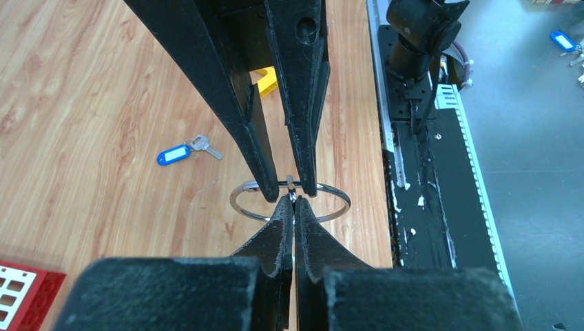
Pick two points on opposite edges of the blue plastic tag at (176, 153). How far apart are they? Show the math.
Physical span ~ 4.9 cm
Edge pixels: (157, 161), (190, 148)
Apparent span = sqrt((190 - 157)**2 + (161 - 148)**2) = 35 px
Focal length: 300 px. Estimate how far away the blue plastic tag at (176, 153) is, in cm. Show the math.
Distance = focal length * physical span / apparent span = 300 * 4.9 / 35 = 42.0 cm
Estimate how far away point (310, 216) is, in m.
0.116
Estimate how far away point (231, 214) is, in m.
0.384
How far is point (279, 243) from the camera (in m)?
0.089
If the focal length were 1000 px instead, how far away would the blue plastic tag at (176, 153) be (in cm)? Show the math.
Distance = focal length * physical span / apparent span = 1000 * 4.9 / 35 = 140.0 cm
